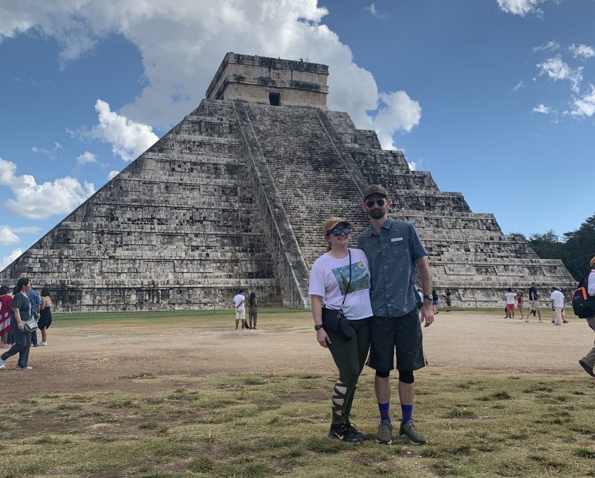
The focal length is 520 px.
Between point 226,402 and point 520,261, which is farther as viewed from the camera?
point 520,261

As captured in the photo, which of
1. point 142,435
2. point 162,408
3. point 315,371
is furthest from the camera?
point 315,371

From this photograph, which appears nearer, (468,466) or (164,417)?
(468,466)

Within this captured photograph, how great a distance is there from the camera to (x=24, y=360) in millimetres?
7562

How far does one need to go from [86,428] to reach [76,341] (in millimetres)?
7293

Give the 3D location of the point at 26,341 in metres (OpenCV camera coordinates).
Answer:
(-3.95, 1.49, 7.57)

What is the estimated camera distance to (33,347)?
10.2 meters

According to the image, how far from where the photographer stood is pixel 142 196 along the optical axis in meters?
23.3

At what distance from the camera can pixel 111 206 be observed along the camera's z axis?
22.5 m

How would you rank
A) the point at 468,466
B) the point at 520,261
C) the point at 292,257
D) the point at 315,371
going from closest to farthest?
the point at 468,466 → the point at 315,371 → the point at 292,257 → the point at 520,261

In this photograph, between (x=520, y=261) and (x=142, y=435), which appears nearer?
(x=142, y=435)

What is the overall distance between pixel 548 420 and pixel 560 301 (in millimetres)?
11391

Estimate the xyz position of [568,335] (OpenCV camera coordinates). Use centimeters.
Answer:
(600, 213, 1150)

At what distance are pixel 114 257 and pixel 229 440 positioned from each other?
60.5ft

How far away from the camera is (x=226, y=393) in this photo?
5625mm

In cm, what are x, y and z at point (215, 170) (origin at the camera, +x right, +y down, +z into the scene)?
(-404, -335, 2553)

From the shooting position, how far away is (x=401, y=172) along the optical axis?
28750mm

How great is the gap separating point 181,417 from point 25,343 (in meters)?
4.10

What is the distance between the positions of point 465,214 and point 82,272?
18455 mm

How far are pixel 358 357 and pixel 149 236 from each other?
19178 millimetres

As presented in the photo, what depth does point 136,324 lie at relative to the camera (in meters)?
15.0

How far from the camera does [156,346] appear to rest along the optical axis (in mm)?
9805

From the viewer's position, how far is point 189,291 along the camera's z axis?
20984mm
